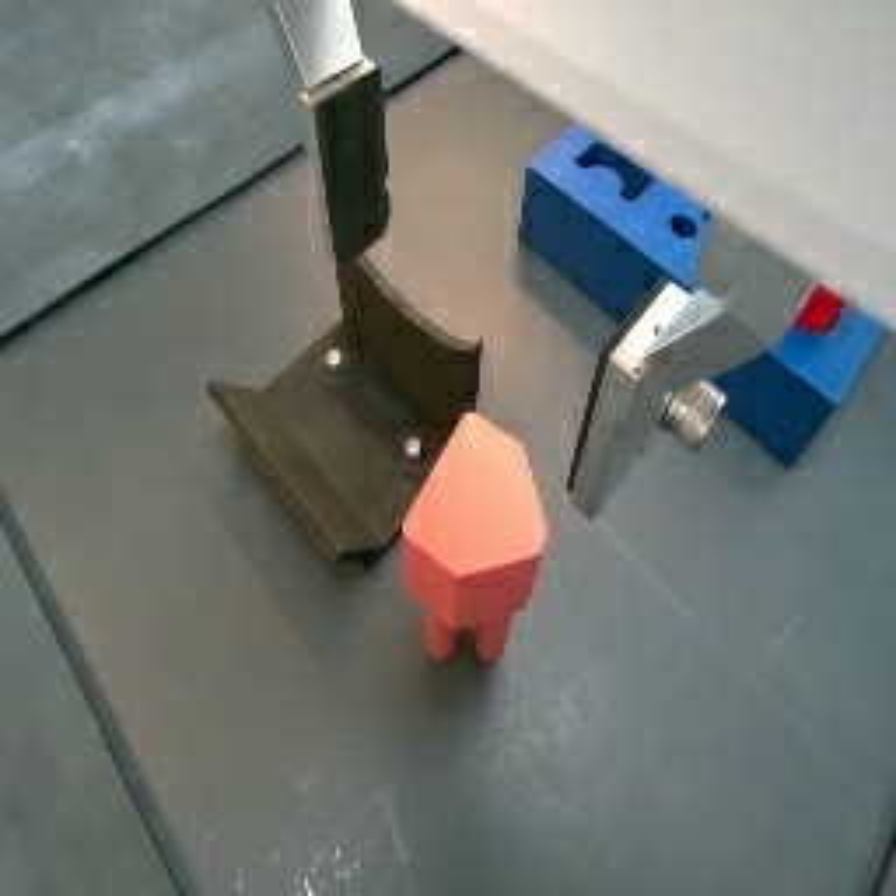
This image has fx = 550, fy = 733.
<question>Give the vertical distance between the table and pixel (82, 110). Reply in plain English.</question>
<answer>Its height is 62 mm.</answer>
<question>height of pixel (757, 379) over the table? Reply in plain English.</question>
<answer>Its height is 32 mm.</answer>
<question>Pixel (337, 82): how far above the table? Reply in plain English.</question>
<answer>It's 213 mm up.</answer>
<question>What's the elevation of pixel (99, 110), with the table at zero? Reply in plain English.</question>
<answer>Its height is 59 mm.</answer>
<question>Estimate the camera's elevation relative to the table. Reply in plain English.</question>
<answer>The camera is at 285 mm.</answer>
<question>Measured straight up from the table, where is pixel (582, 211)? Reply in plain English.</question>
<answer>Its height is 47 mm.</answer>
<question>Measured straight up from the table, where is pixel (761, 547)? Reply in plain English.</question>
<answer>It's 0 mm up.</answer>
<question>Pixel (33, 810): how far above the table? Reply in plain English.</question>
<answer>It's 35 mm up.</answer>
